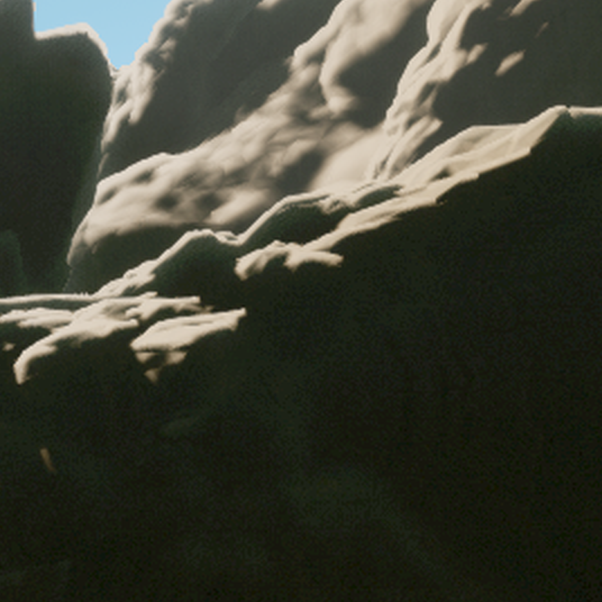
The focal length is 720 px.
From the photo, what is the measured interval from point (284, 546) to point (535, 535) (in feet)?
18.2

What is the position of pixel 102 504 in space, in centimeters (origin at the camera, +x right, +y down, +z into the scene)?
(-326, 336, 1118)

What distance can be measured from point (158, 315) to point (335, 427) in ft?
16.0

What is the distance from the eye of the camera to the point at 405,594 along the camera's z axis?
12894 mm

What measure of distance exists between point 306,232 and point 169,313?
4.30 m

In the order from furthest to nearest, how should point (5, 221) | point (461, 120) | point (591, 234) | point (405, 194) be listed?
point (461, 120) → point (5, 221) → point (405, 194) → point (591, 234)

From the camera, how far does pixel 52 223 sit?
144ft

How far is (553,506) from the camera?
15.8 m

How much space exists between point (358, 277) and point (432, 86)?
2087 inches

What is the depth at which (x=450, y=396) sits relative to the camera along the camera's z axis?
55.7 ft

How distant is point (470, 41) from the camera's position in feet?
212

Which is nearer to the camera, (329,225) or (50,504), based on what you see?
(50,504)

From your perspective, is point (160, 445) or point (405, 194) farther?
point (405, 194)

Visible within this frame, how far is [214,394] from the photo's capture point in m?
13.9

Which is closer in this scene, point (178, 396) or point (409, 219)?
point (178, 396)

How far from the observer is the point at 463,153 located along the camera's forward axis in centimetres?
1875

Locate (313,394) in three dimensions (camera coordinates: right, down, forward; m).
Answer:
(0.19, 2.19, 16.74)

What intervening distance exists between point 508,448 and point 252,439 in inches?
223

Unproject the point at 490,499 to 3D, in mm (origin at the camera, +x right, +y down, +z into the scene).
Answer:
(3789, 4213, 15718)

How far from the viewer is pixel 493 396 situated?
16.6 metres

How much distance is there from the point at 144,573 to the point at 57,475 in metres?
2.25

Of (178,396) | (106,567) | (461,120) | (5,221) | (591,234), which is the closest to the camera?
(106,567)

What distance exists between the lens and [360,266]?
1581cm
